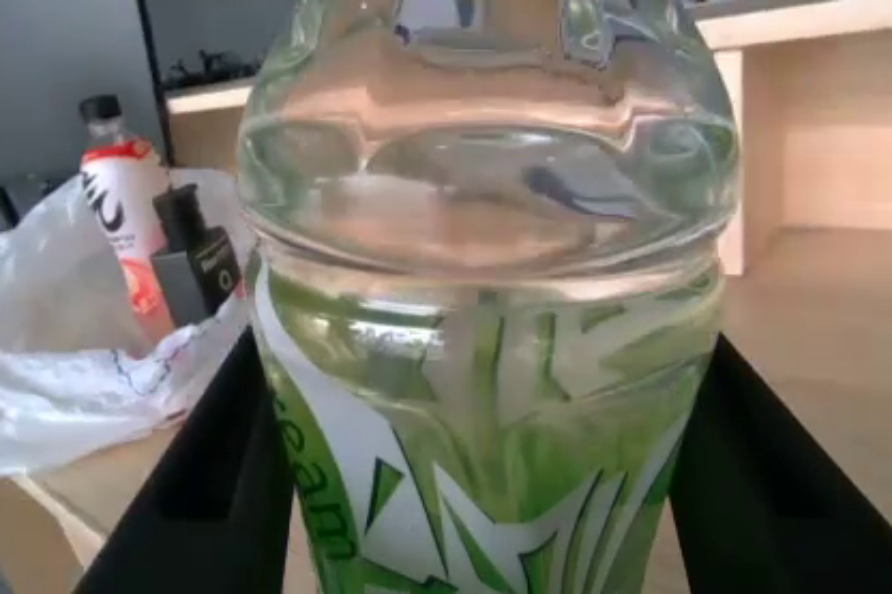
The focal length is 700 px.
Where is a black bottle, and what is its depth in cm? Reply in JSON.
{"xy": [196, 266], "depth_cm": 52.6}
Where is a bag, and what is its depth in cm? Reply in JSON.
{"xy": [52, 387], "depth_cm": 43.8}
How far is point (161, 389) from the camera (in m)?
0.440
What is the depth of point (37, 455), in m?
0.423
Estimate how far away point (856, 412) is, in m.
0.330
